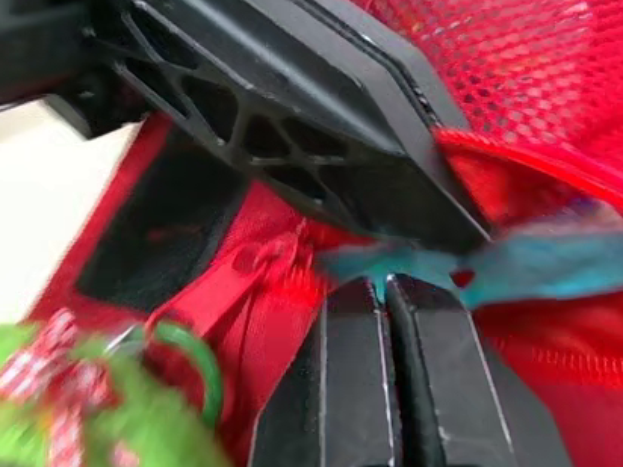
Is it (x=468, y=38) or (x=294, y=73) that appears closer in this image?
(x=294, y=73)

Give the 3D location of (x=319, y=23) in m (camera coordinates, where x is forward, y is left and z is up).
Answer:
(0.099, -0.001, 0.035)

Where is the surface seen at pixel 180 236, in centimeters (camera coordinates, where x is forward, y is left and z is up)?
(11.9, 2.6, -0.1)

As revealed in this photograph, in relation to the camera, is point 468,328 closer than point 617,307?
Yes

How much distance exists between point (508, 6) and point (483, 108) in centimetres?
3.3

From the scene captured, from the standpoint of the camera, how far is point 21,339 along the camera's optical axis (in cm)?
8.7

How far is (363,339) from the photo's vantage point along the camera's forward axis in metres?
0.074

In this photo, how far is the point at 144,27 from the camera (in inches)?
3.97

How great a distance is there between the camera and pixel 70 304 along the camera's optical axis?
0.368ft

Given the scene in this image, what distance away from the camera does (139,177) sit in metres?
0.124

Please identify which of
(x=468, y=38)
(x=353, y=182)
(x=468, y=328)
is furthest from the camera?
(x=468, y=38)

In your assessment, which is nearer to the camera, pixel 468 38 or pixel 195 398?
pixel 195 398

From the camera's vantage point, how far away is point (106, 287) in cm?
11.3

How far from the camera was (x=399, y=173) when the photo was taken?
0.091 metres

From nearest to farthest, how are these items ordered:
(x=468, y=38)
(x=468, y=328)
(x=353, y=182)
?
(x=468, y=328), (x=353, y=182), (x=468, y=38)

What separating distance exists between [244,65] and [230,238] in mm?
34

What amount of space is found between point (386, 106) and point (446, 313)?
3.4cm

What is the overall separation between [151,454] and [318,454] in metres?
0.029

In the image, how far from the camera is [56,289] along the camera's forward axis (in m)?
0.115

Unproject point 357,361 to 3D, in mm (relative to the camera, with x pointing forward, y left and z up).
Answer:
(69, -6, -15)

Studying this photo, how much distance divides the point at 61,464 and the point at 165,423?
0.014m

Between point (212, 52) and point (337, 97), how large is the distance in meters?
0.021

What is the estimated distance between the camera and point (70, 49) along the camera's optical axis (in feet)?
0.347
